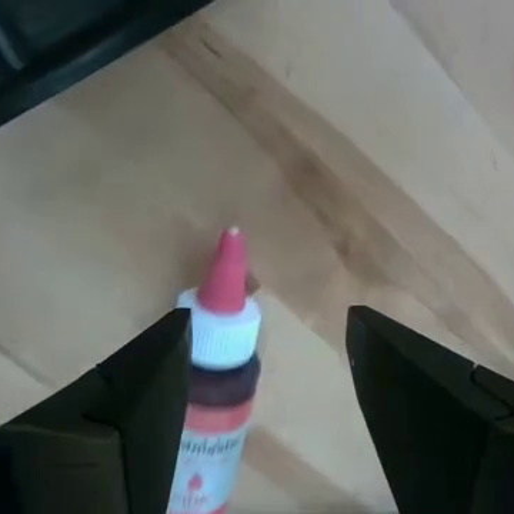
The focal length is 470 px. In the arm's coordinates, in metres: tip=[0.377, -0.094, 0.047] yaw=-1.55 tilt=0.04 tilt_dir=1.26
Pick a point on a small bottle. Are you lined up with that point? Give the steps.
Small bottle: at (224, 309)
Where the gripper would land: (273, 253)
Offset right in the image ≈ -0.015 m
Offset up in the image ≈ -0.011 m
Image right, in the arm's axes = (cos(yaw), sin(yaw)) = (cos(-1.55), sin(-1.55)) = (0.021, -1.000)
Image up, in the arm's axes = (-sin(yaw), cos(yaw)) = (1.000, 0.021)
Move = offset right × image right + offset up × image up = -0.015 × (0.021, -1.000) + (-0.011) × (1.000, 0.021) = (-0.011, 0.015) m
Target = tip + move = (0.377, -0.094) + (-0.011, 0.015) = (0.366, -0.079) m
Length of the move = √((-0.011)² + 0.015²) = 0.019 m
Lined up (within 0.02 m)? 0.019 < 0.02, so yes
